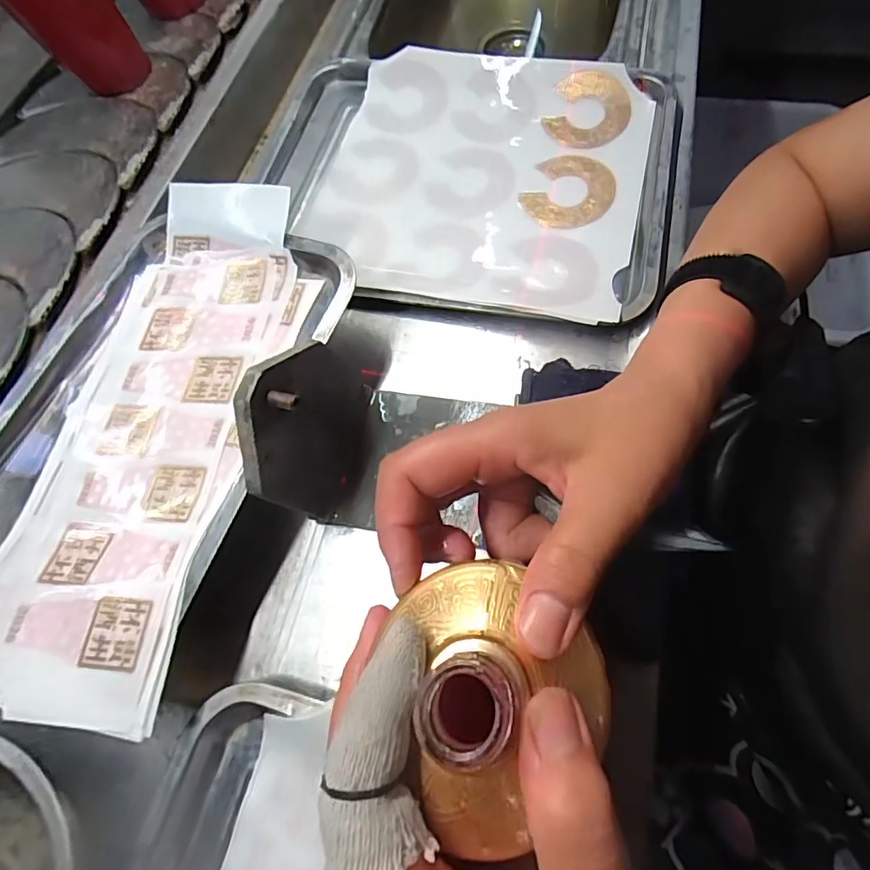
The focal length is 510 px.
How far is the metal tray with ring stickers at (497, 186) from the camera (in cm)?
47.8
